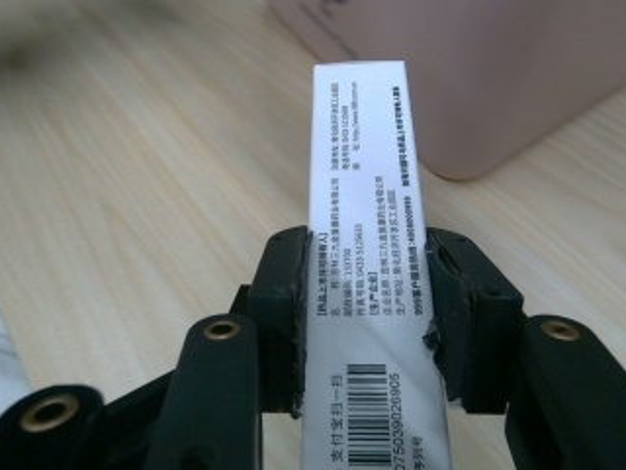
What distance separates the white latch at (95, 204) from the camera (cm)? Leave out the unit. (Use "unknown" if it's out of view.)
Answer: unknown
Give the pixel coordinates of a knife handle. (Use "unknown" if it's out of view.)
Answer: unknown
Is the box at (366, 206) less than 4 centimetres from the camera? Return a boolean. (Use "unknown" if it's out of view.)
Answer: False
